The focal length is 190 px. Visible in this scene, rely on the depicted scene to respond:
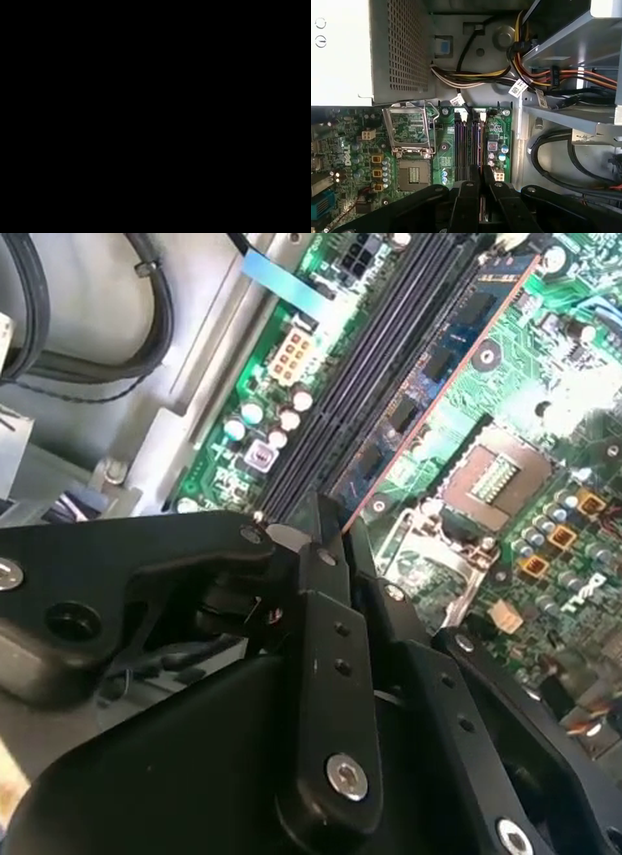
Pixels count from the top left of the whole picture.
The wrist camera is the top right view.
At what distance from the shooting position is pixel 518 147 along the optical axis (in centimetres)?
24.3

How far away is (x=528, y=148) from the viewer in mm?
245

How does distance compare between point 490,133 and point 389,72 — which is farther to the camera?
point 490,133

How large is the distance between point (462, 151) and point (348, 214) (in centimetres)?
17.1

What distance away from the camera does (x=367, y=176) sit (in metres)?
0.238

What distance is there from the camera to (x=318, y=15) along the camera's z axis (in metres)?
0.080

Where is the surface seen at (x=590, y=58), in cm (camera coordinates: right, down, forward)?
(10.6, -5.2, 16.3)

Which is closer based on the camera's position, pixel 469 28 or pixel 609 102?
pixel 609 102

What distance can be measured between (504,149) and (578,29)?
0.154 metres

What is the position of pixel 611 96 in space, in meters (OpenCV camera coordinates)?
(0.157, -0.024, 0.205)

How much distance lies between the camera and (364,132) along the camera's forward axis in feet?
0.728

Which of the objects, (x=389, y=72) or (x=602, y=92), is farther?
(x=602, y=92)

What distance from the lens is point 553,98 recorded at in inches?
8.68

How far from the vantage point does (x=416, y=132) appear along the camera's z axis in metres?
0.231

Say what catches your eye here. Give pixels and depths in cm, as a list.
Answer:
- white clips (464, 115): 21.2 cm
- open processor socket (411, 140): 23.1 cm

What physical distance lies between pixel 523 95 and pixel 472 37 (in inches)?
3.55

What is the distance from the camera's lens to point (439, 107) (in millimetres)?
226

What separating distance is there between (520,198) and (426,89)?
0.132 m
